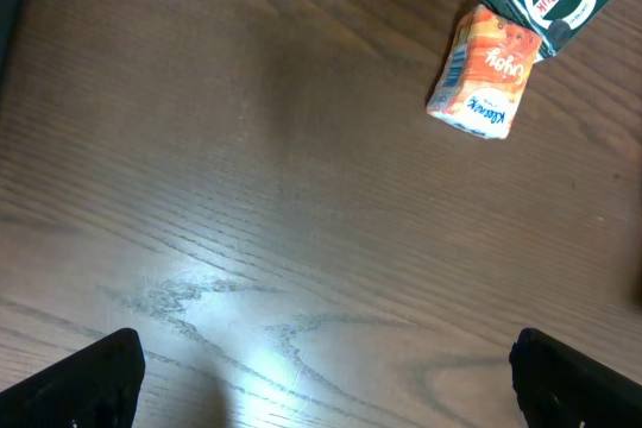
the packet at x=476, y=100 distance from fingertips ... 21.5cm.
